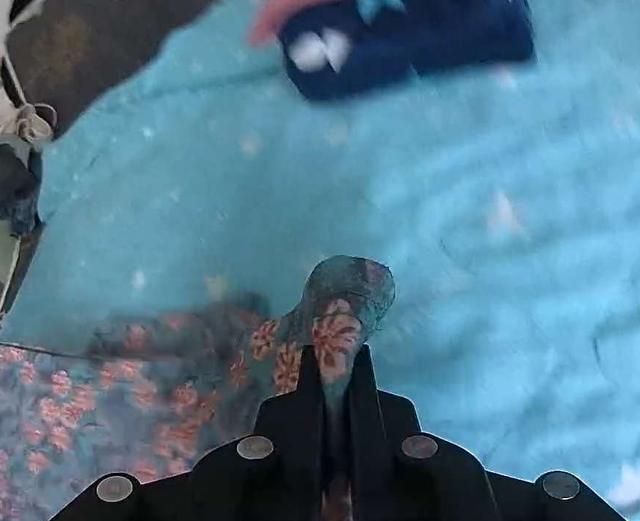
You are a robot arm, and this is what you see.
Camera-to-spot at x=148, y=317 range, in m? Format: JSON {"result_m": 0.343}
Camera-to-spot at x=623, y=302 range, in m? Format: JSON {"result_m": 0.175}
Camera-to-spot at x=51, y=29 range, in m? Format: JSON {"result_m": 1.159}
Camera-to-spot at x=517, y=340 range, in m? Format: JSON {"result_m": 0.187}
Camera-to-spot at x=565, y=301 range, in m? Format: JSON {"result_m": 0.187}
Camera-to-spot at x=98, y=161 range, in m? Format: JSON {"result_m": 0.981}
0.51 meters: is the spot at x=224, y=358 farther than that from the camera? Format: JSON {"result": false}
